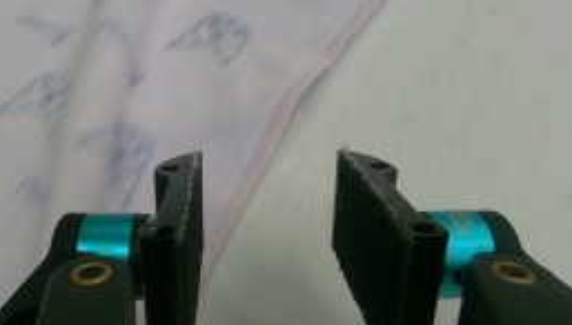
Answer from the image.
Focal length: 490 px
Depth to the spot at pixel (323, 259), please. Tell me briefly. Roughly 13.2 cm from the viewpoint.
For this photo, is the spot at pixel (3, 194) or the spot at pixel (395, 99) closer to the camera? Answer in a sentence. That would be the spot at pixel (3, 194).
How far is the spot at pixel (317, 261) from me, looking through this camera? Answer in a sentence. I'd estimate 13.1 cm.
